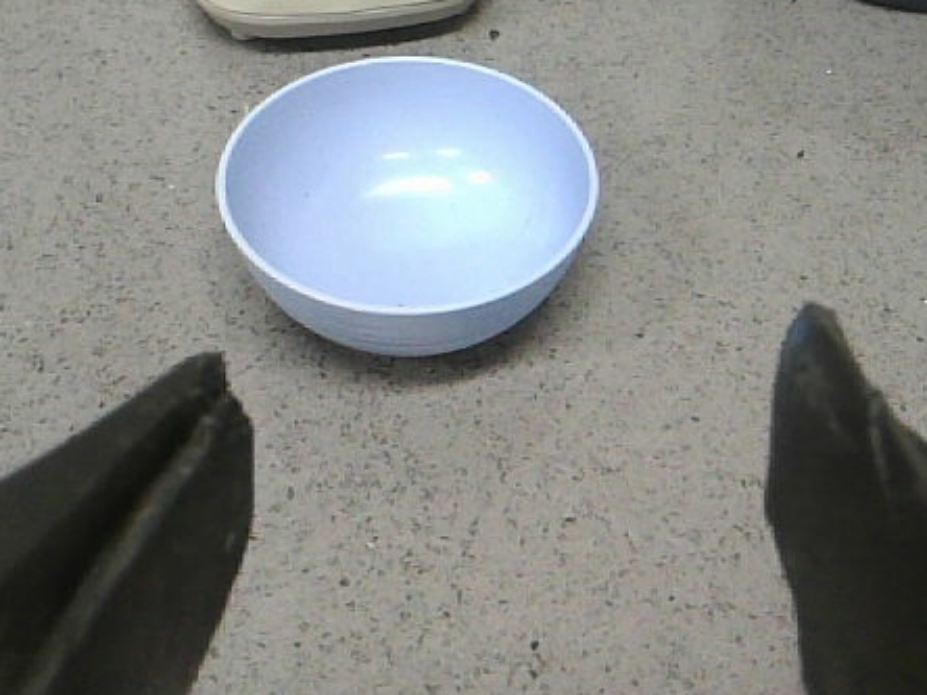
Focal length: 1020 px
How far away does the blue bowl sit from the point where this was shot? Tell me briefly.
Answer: From the viewpoint of this photo, the blue bowl is 0.409 metres away.
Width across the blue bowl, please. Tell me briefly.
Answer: The blue bowl is approximately 0.125 metres in width.
